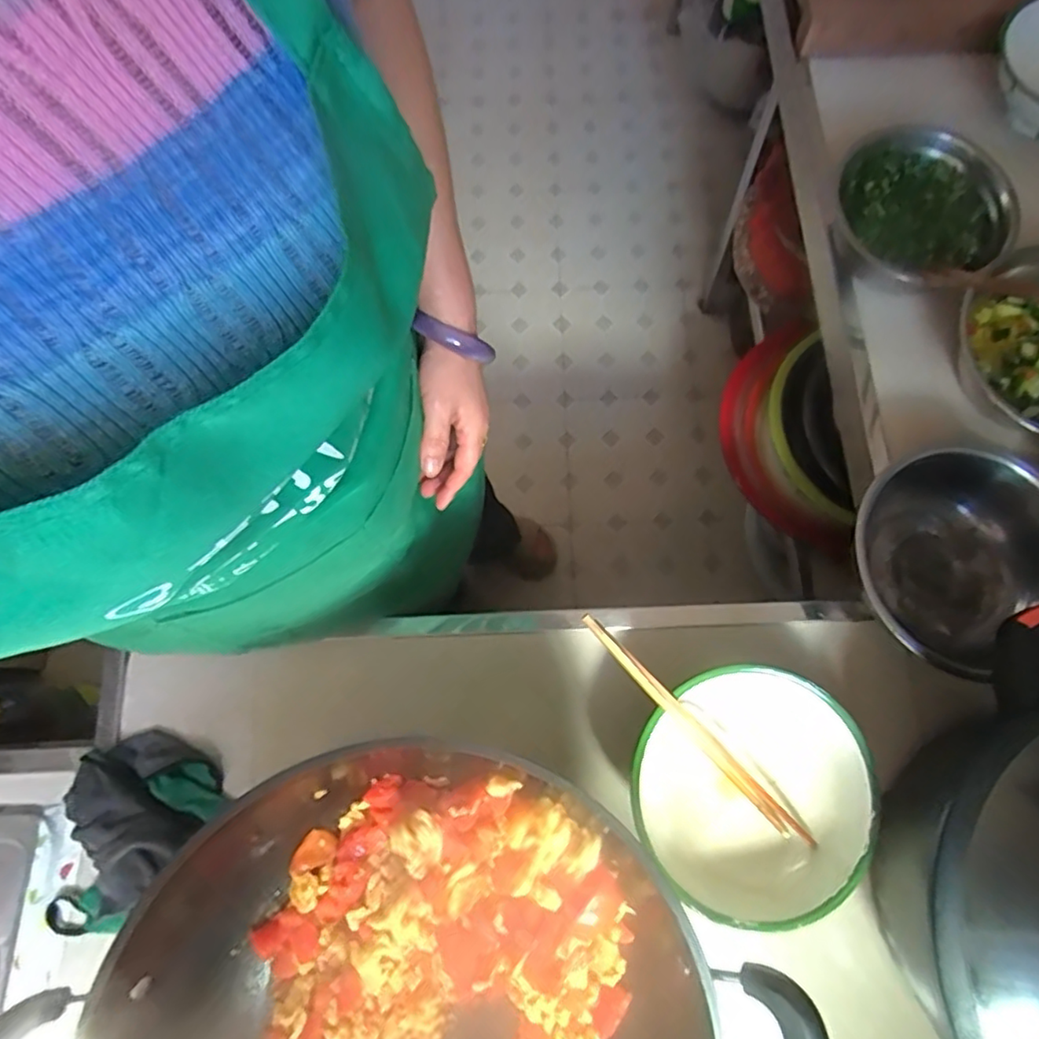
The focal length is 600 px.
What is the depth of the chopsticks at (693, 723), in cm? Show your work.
Endpoints: (589, 614), (809, 846)
Real span ≈ 25.1 cm
Span in the image = sqrt((809 - 589)^2 + (846 - 614)^2) = 320 px
Depth = focal length * real span / span in the image = 600 * 25.1 / 320 = 47.1 cm
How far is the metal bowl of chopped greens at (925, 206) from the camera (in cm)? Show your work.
Endpoints: (831, 225), (1018, 225)
Real span ≈ 20.2 cm
Span in the image = 1018 - 831 = 187 px
Depth = focal length * real span / span in the image = 600 * 20.2 / 187 = 64.8 cm
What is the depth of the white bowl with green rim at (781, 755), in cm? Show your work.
Endpoints: (757, 665), (757, 931)
Real span ≈ 22.0 cm
Span in the image = 931 - 665 = 266 px
Depth = focal length * real span / span in the image = 600 * 22.0 / 266 = 49.6 cm
